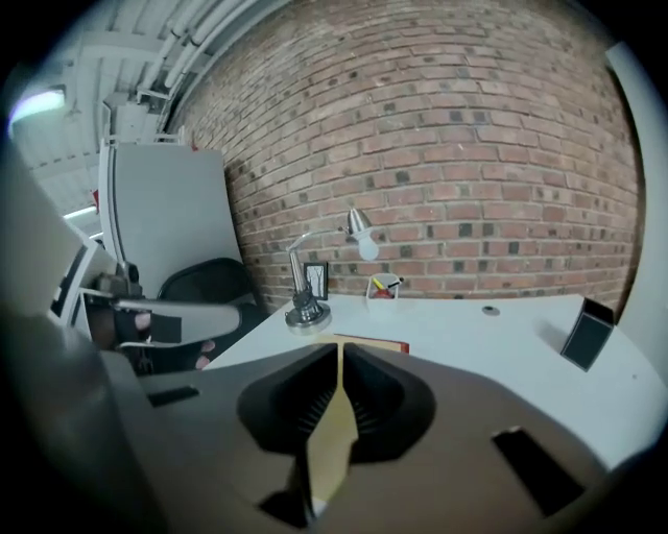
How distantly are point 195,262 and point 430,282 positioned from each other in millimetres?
880

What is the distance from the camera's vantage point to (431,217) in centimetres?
42.4

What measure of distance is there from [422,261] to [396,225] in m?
0.143

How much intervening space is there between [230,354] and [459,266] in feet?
2.424

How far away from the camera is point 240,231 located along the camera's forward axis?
0.753 m

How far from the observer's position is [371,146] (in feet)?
1.362

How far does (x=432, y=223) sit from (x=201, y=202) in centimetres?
87.1

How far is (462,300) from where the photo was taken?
43.6 cm

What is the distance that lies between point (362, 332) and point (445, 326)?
0.222 meters

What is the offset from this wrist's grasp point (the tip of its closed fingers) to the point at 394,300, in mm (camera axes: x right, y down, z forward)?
(161, 45, 322)

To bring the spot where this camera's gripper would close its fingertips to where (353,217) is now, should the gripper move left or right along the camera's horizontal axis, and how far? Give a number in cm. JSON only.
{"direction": "right", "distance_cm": 3.9}

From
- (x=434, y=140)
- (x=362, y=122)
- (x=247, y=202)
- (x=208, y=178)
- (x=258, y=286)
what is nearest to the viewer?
(x=434, y=140)

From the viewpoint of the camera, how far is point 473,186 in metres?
0.344

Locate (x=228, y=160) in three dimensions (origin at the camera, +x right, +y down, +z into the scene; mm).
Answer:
(-592, -567, 642)

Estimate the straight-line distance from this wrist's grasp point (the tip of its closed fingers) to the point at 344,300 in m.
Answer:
0.483

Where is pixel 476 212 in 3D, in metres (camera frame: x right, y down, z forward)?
(0.403, -0.160, 0.365)

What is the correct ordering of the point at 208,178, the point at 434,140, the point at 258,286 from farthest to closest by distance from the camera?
the point at 258,286, the point at 208,178, the point at 434,140

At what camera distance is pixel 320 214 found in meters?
0.556

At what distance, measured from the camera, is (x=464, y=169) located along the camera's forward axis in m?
0.338

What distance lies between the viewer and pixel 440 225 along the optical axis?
42.1 centimetres

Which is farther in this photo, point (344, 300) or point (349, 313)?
point (344, 300)

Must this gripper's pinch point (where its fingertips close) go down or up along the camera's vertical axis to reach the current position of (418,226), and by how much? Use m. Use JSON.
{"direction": "up", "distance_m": 0.175}

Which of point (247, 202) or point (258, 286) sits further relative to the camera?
point (258, 286)

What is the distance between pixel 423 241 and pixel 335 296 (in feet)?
1.254

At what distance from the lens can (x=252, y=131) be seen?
53.9cm

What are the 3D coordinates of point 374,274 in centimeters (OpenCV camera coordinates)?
(12.4, 3.0, 55.5)
